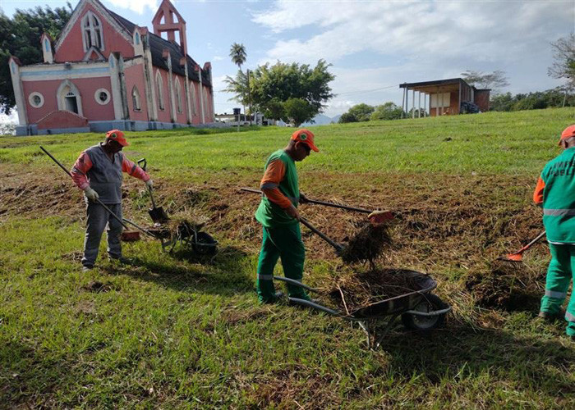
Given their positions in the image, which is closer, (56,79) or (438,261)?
(438,261)

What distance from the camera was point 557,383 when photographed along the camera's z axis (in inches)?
112

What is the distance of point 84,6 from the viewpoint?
105 feet

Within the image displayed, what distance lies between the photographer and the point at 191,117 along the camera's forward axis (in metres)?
42.2

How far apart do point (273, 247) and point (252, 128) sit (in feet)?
99.7

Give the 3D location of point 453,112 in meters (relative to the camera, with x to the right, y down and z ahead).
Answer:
(14.32, -7.95, 33.03)

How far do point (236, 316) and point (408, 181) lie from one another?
14.2 feet

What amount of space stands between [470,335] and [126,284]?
383 cm

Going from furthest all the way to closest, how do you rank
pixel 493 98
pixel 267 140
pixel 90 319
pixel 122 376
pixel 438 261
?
pixel 493 98, pixel 267 140, pixel 438 261, pixel 90 319, pixel 122 376

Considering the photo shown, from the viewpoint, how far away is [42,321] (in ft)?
12.5

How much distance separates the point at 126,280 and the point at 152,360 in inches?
75.7

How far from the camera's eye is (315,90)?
183 feet

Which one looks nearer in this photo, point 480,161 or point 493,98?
point 480,161

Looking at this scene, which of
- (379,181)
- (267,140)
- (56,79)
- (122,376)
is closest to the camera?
(122,376)

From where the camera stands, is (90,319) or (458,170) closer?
(90,319)

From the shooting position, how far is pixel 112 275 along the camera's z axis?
5.05 m

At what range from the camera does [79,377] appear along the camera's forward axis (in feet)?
9.93

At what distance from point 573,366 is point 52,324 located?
15.1ft

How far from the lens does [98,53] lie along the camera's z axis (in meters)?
32.3

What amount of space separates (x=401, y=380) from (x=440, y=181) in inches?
180

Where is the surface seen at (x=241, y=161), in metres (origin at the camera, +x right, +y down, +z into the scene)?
(-1.24, -1.20, 10.45)

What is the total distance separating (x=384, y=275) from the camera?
11.8 ft

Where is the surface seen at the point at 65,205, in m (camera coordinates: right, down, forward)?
(-4.79, 0.01, 8.27)
